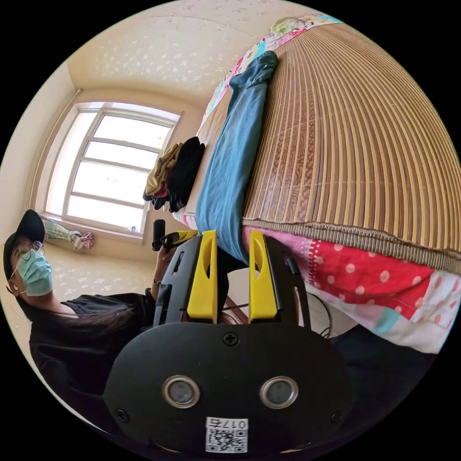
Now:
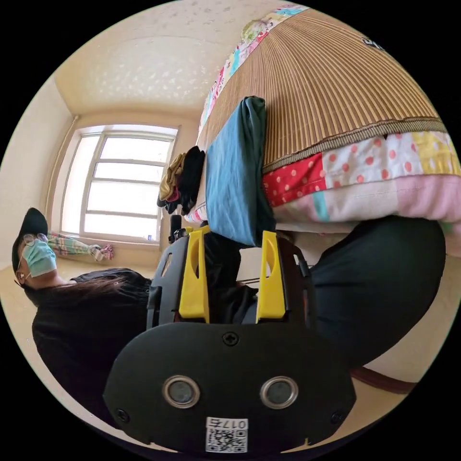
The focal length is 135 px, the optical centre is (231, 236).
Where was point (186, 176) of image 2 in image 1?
[178, 172]
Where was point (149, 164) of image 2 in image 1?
[143, 149]
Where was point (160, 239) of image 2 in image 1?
[144, 232]
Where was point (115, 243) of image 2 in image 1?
[96, 231]
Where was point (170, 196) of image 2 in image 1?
[157, 192]
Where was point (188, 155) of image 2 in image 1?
[185, 146]
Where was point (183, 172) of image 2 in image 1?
[176, 166]
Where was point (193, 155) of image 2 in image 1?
[191, 148]
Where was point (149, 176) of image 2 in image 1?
[141, 162]
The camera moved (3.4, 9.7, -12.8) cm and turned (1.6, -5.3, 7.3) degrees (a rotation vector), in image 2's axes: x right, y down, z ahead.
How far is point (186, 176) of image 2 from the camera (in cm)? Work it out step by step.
In image 1: (178, 172)
Lens distortion: too large to triangulate
Depth by eye ≈ 82.8 cm
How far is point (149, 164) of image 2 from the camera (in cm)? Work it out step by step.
In image 1: (143, 149)
Lens distortion: too large to triangulate
Depth by eye ≈ 178.5 cm
